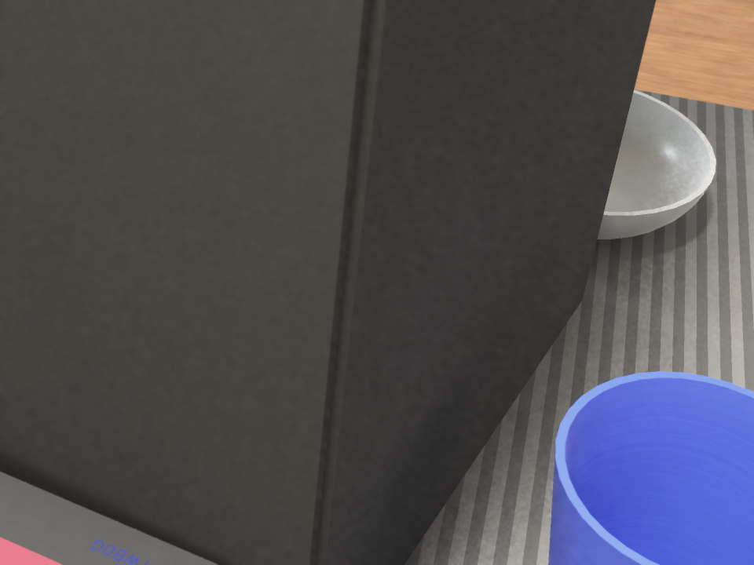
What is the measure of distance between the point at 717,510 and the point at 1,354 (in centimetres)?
24.6

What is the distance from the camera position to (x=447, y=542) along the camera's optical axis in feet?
1.657

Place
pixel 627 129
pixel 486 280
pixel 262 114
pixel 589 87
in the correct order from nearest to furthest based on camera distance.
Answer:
1. pixel 262 114
2. pixel 486 280
3. pixel 589 87
4. pixel 627 129

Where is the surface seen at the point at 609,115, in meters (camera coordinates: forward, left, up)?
(0.534, -0.094, 0.068)

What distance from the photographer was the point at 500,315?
0.488 metres

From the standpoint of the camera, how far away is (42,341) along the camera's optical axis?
40.0cm

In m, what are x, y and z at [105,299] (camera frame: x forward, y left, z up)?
(0.376, 0.077, -0.005)

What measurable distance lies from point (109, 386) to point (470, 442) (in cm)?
17.5

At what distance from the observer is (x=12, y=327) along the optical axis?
0.404 meters

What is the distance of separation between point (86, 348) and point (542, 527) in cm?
21.0

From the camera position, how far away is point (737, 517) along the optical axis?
1.482 ft

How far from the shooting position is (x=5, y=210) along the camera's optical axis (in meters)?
0.376

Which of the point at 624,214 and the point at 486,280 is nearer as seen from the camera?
the point at 486,280

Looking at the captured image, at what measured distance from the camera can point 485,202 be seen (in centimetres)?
41.4

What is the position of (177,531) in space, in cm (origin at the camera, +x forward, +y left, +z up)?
(42.0, 6.4, -7.9)

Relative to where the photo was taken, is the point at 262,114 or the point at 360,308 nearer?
the point at 262,114

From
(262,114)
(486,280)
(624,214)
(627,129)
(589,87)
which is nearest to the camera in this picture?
(262,114)

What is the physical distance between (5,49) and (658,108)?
449 mm

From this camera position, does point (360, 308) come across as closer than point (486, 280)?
Yes

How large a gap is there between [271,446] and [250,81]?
0.377 ft

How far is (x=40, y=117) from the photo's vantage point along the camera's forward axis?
1.144 ft

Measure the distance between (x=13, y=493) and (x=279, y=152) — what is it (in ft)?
0.583

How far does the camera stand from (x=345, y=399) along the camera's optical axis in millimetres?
359
